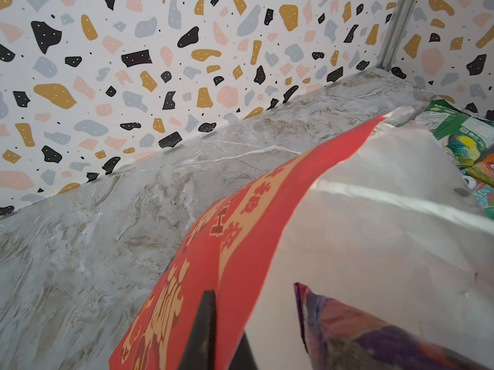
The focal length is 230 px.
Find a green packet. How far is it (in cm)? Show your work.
Position in the image: (465, 134)
Edges: (430, 102), (485, 151)
Size in pixels = √((485 - 430)² + (151 - 102)²) = 74 px
Physical size ≈ 13.9 cm
Depth = focal length × physical size / size in pixels = 230 × 13.9 / 74 = 43.2 cm
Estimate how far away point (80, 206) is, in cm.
47.7
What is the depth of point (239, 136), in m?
0.56
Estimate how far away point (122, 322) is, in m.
0.33
